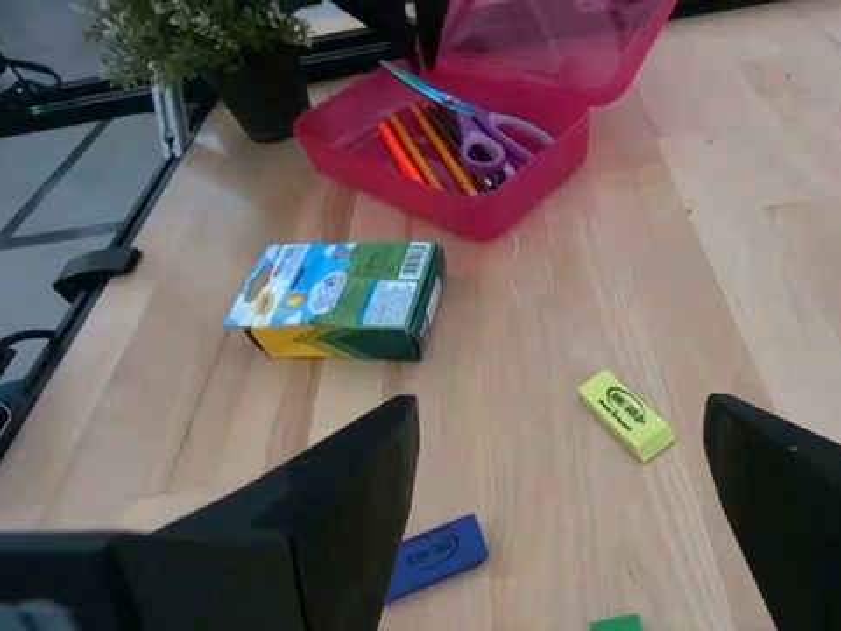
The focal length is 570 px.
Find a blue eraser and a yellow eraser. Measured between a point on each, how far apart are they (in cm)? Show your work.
Blue eraser: at (442, 553), depth ~ 24.1 cm
Yellow eraser: at (633, 421), depth ~ 26.8 cm
Gap across the image ~ 10.1 cm
Depth gap = 26.8 - 24.1 = 2.7 cm
Distance = sqrt(gap across the image**2 + depth gap**2) = sqrt(10.1**2 + 2.7**2) = 10.5 cm
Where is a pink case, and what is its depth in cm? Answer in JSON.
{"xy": [540, 62], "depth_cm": 45.4}
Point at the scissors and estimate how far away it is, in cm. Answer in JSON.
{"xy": [493, 151], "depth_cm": 41.7}
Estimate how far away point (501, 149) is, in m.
0.416
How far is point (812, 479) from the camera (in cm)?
7.4
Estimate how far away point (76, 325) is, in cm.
38.9
